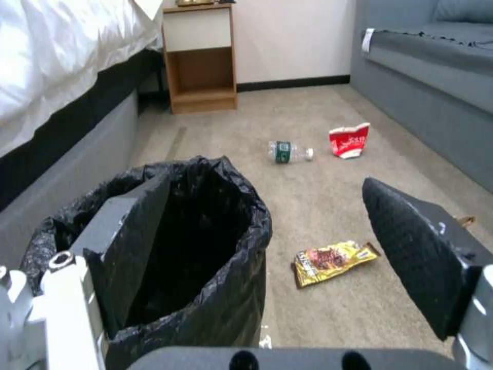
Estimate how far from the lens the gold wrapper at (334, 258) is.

24.0 inches.

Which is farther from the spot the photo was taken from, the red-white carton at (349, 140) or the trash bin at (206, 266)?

The red-white carton.

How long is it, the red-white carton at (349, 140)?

6.0 inches.

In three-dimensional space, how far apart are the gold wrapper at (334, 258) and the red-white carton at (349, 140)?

20.3 inches.

